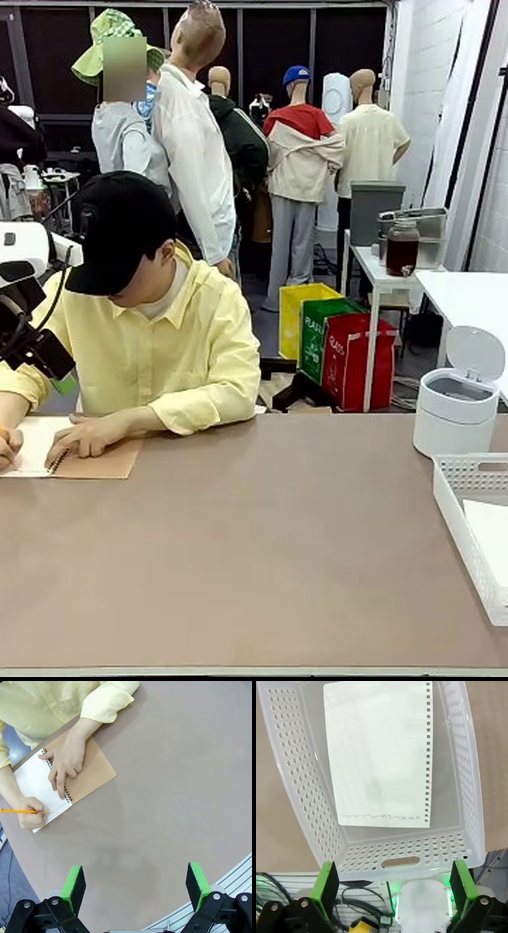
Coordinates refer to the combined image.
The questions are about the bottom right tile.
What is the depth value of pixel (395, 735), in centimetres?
24.5
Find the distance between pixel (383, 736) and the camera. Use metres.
0.249
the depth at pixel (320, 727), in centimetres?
25.8
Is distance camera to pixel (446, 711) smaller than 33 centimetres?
Yes
